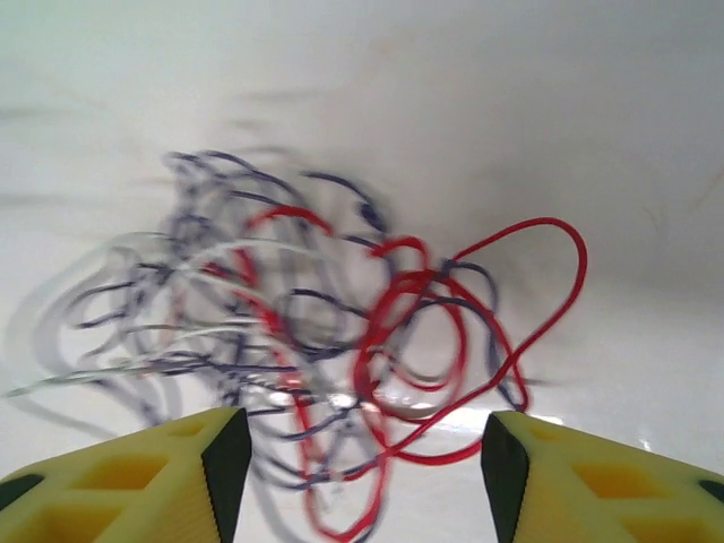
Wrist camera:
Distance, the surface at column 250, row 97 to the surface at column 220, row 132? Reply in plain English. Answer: It's about 0.018 metres.
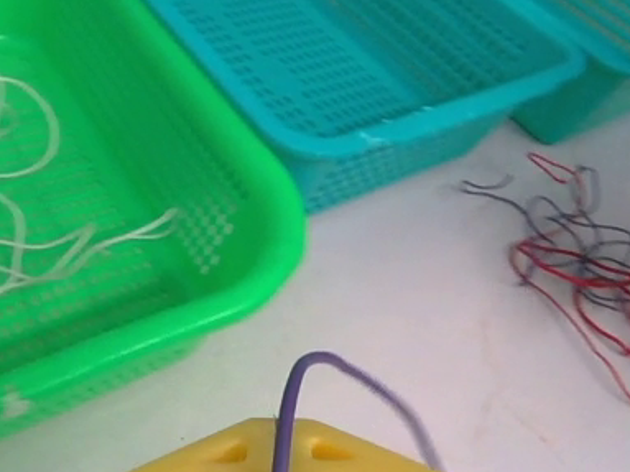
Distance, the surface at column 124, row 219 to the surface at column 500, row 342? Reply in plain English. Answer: It's about 0.241 metres.
